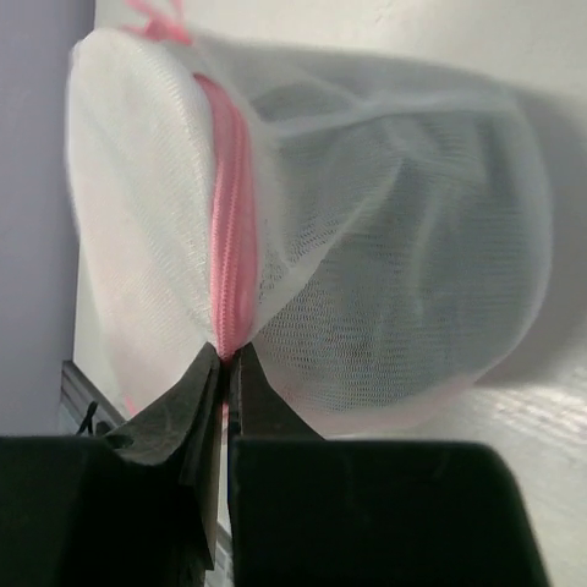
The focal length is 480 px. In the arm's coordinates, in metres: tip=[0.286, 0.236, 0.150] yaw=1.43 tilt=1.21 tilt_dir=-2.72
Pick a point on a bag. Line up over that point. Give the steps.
Bag: pixel (333, 210)
Going straight down, the gripper lands at: (475, 336)
Gap right in the picture ≈ 0.005 m, ignoring height (the point only appears left of the landing spot because of the viewpoint)
Gap up in the picture ≈ 0.047 m
Picture right, in the arm's axes = (cos(yaw), sin(yaw)) = (cos(1.43), sin(1.43)) = (0.140, 0.990)
Picture up, in the arm's axes = (-sin(yaw), cos(yaw)) = (-0.990, 0.140)
Move = gap right × picture right + gap up × picture up = 0.005 × (0.140, 0.990) + 0.047 × (-0.990, 0.140) = (-0.046, 0.012) m
Goal = tip + move = (0.286, 0.236) + (-0.046, 0.012) = (0.240, 0.248) m
Length of the move = √((-0.046)² + 0.012²) = 0.048 m
Lined up to begin with (within 0.02 m)? 0.048 ≥ 0.02, so no
